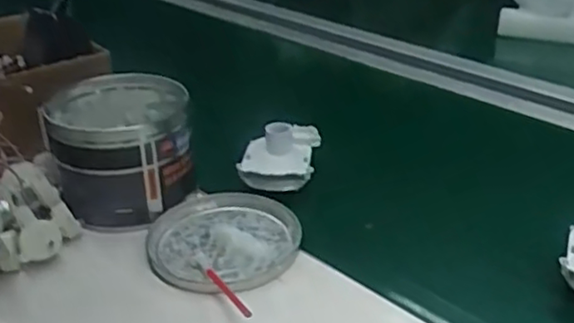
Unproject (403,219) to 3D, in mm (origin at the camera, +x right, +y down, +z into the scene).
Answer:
(210, 105, 1195)

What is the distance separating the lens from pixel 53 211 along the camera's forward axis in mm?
570

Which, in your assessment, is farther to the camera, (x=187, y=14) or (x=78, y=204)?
(x=187, y=14)

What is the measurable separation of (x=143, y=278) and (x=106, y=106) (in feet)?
0.651

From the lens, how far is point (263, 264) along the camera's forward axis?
0.548 metres

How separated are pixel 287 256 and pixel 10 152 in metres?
0.276

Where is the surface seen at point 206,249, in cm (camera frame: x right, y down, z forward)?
(-6.8, 7.4, 56.5)

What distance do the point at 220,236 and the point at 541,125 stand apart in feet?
1.545

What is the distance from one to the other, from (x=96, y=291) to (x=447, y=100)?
574 mm

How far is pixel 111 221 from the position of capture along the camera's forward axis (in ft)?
1.915

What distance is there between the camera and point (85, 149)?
1.815ft

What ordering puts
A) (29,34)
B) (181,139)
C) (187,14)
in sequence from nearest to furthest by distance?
(181,139)
(29,34)
(187,14)

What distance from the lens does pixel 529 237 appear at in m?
1.018

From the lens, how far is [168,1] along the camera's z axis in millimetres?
1245

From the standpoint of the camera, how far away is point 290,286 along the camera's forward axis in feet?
1.722

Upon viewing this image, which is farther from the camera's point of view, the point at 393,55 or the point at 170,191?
the point at 393,55

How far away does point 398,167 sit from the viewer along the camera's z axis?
3.760 ft

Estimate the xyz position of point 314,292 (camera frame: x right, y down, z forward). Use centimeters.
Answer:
(2.1, 10.1, 51.3)

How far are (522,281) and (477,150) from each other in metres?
0.236

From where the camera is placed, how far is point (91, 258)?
22.17 inches

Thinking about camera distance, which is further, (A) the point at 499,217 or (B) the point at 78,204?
(A) the point at 499,217

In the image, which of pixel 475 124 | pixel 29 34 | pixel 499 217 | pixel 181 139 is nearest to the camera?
pixel 181 139

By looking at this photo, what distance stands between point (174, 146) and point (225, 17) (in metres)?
0.612
